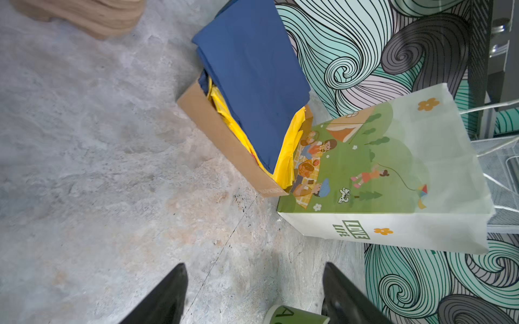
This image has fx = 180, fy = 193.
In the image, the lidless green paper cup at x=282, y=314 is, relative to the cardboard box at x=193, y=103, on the right.
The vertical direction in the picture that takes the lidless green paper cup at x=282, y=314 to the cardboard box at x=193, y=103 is up.
